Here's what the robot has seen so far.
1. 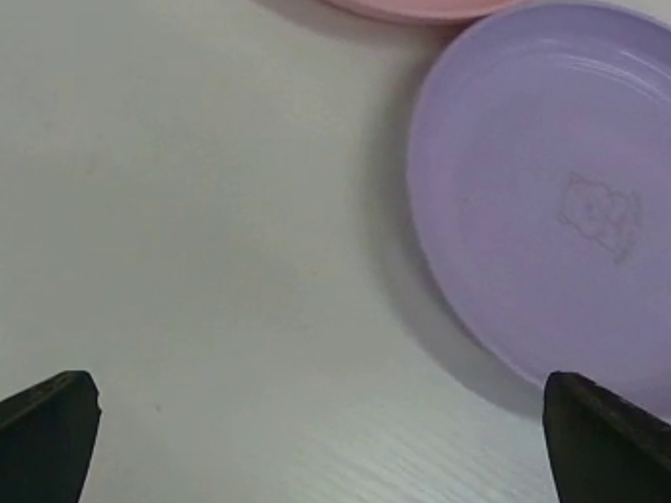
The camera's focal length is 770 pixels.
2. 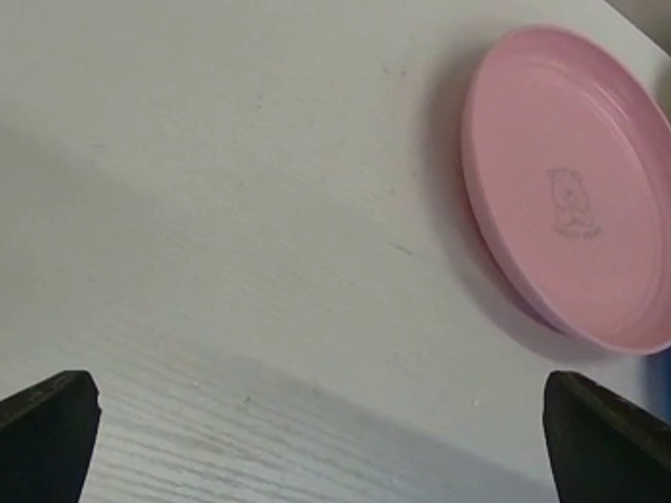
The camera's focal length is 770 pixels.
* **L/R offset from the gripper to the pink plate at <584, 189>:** right 14 cm
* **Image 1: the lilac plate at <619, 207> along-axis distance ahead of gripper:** 18 cm
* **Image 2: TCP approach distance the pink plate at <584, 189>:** 26 cm
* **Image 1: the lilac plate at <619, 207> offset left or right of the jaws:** right 13 cm
